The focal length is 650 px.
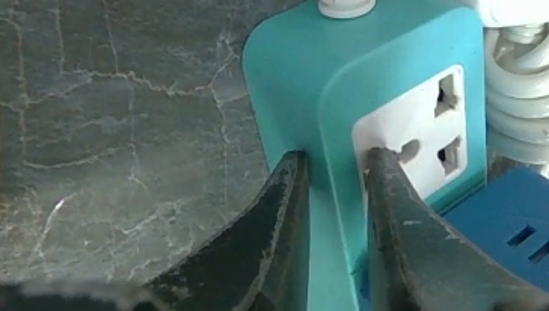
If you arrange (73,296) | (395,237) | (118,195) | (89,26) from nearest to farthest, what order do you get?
(73,296)
(395,237)
(89,26)
(118,195)

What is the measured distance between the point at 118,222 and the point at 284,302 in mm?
83

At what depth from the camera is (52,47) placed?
0.129 meters

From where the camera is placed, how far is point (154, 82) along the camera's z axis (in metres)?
0.144

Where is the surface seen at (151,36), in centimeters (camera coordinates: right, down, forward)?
(-2.6, -2.5, 13.8)

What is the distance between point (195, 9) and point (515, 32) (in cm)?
9.2

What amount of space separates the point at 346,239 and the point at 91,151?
0.059m

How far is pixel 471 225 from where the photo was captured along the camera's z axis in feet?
0.532

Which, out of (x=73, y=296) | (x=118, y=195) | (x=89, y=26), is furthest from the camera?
(x=118, y=195)

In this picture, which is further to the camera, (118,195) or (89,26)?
(118,195)

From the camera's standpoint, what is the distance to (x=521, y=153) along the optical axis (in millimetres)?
196

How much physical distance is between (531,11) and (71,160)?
0.374 ft

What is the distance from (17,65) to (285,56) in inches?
2.06

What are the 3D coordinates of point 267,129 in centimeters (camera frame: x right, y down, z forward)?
(-0.1, -0.6, 15.5)

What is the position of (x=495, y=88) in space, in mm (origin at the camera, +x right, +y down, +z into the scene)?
(65, -20, 186)

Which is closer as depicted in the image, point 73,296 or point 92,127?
point 73,296

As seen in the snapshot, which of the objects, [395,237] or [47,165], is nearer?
[395,237]

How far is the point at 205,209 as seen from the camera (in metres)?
0.168

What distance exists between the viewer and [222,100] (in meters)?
0.155

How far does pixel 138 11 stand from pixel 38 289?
0.343 feet

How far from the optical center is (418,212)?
4.12 inches

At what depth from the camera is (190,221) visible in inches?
6.58

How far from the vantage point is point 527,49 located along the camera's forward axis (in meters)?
0.179
